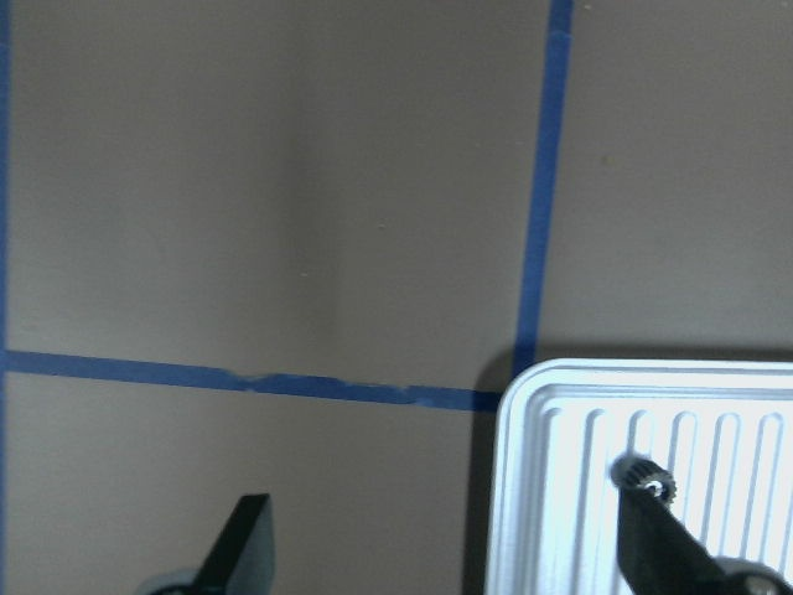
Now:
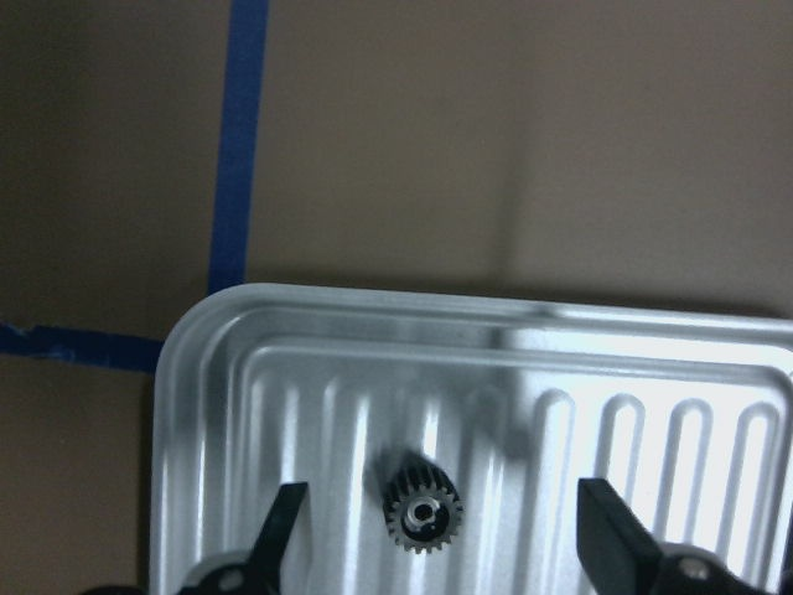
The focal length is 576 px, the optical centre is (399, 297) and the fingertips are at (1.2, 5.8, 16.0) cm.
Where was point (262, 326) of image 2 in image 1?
[557, 382]
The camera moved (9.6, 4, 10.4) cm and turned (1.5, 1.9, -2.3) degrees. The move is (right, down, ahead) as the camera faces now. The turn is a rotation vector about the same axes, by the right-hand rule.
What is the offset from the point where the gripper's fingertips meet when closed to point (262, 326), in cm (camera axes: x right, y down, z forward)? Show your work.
Same point in image 1: (557, 382)
Lens distortion: small
Corrected for the turn = (557, 382) rotated by (-1.5, -1.9, 2.3) degrees = (533, 403)
Parallax in x = 533 - 262 = 271 px
Pixels from centre = 533 - 399 = 134 px
Depth = (focal length · move right - pixels from centre · move ahead) / parallax = (576 · 9.6 - 134 · 10.4) / 271 = (5529.6 - 1393.6) / 271 = 4136 / 271 = 15.3 cm
Right of the camera = (x - centre x) · depth / focal length = (262 - 399) · 15.3 / 576 = -3.6 cm
Down from the camera = (y - centre y) · depth / focal length = (326 - 297) · 15.3 / 576 = 0.8 cm
From the fingertips = (right, down, depth) - fingertips = (-3.6, 0.8, 15.3) - (1.2, 5.8, 16.0) = (-4.8, -5.0, -0.7) cm
Is that point where the fingertips would close? no
